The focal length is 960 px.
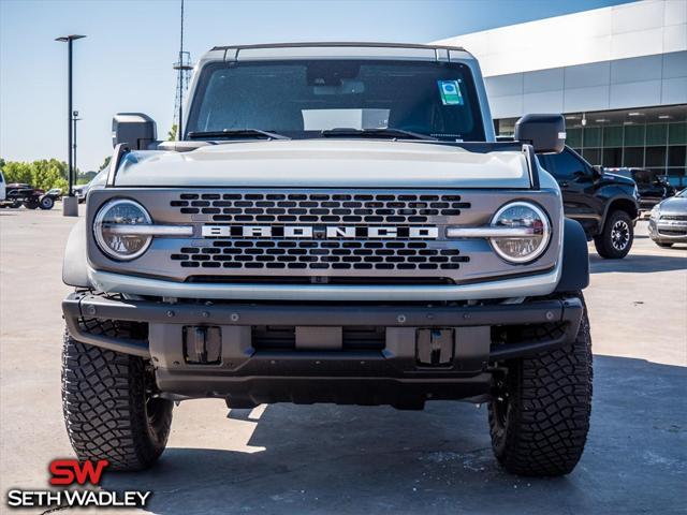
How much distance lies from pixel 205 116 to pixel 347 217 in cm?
197

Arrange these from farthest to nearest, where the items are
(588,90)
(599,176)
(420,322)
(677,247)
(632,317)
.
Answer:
(588,90) → (677,247) → (599,176) → (632,317) → (420,322)

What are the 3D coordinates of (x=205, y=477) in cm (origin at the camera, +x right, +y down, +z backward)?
(-63, 100, -436)

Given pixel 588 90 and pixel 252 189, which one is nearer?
pixel 252 189

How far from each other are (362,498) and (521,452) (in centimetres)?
72

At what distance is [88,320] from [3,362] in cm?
347

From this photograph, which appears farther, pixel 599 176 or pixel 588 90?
pixel 588 90

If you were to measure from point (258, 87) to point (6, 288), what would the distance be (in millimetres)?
7655

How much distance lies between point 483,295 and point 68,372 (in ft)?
5.90

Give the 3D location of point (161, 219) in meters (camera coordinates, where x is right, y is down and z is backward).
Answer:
(-0.70, -0.15, -3.67)

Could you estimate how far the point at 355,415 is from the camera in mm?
5551

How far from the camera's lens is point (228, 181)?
3.66 meters

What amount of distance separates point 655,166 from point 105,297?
149ft

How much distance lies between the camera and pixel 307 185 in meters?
3.63

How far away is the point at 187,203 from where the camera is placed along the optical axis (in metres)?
3.65

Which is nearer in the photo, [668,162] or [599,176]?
[599,176]

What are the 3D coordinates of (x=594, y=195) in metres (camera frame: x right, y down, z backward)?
(4.20, -1.03, -16.09)

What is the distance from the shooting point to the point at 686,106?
41250 millimetres

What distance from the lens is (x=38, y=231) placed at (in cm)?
2545

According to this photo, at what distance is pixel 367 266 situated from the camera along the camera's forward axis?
3.62 meters

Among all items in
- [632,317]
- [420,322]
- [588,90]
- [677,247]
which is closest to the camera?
[420,322]

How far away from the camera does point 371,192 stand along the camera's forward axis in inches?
142

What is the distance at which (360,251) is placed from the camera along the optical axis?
3.63 m
